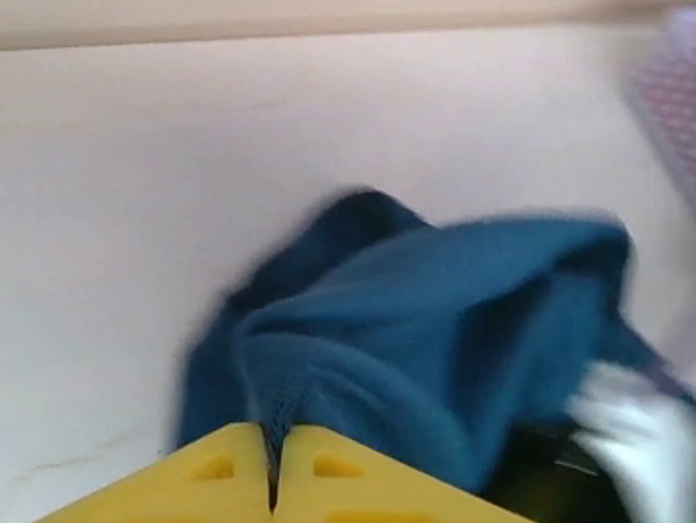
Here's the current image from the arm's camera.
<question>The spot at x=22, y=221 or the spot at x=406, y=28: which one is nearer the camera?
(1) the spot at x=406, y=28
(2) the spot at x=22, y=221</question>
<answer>(2)</answer>
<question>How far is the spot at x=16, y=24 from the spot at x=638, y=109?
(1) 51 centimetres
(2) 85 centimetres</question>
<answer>(1)</answer>
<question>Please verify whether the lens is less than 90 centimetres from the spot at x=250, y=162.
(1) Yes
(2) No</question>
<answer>(1)</answer>
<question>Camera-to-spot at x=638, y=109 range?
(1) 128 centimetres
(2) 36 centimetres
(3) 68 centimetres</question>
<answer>(3)</answer>
